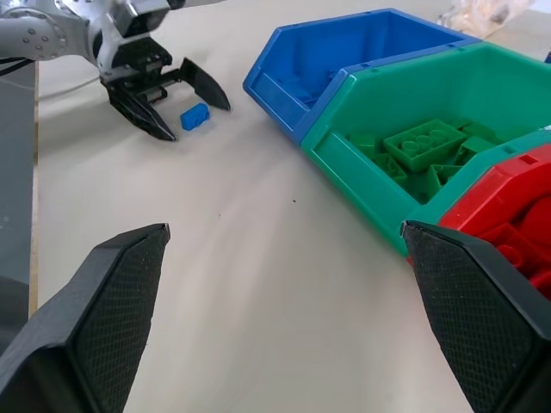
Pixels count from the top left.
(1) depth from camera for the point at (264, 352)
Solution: 184 millimetres
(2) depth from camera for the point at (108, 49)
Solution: 298 millimetres
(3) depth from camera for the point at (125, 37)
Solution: 293 millimetres
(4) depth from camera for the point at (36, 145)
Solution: 335 millimetres
